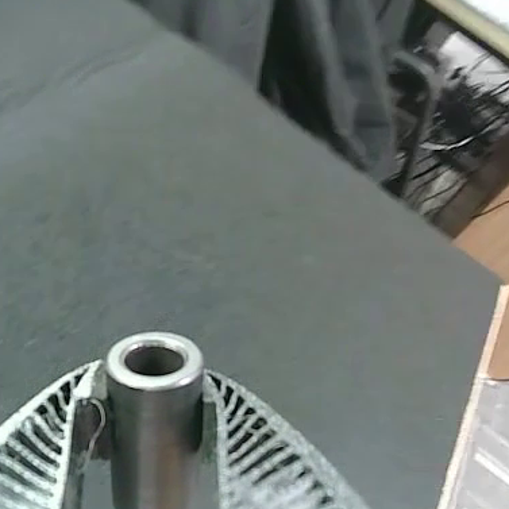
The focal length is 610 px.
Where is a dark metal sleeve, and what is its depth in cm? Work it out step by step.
Pixel: (153, 427)
Edge pixels: (104, 430), (201, 430)
Apparent span = 201 - 104 = 97 px
True span ≈ 2.0 cm
Depth = focal length · true span / apparent span = 610 · 2.0 / 97 = 12.6 cm
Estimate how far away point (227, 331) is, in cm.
30.7
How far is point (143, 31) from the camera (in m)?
0.455
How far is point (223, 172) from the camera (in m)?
0.386
